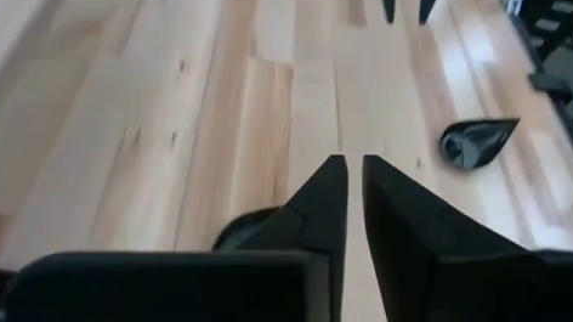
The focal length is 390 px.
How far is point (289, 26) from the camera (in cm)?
43.8
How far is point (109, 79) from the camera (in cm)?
33.3
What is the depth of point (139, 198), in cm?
27.9
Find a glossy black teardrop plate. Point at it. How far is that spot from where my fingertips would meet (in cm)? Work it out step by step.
Where the fingertips would meet: at (357, 176), depth ~ 11.0 cm
Glossy black teardrop plate: at (472, 140), depth ~ 38.5 cm
Forward = object depth - fingertip depth = 38.5 - 11.0 = 27.5 cm
Right of the fingertips ~ 13.9 cm
Down from the fingertips ~ 1.3 cm
Total distance = sqrt(forward**2 + right**2 + down**2) = sqrt(27.5**2 + 13.9**2 + 1.3**2) = 30.8 cm
